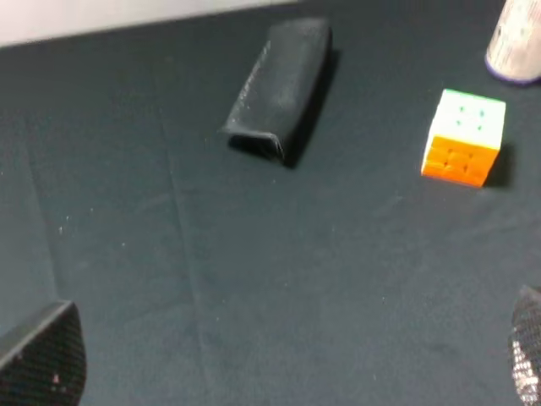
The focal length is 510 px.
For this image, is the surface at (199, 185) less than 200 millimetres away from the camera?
no
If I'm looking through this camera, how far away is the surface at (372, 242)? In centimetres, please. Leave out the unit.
44.9
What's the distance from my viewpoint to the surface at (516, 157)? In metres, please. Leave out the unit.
0.499
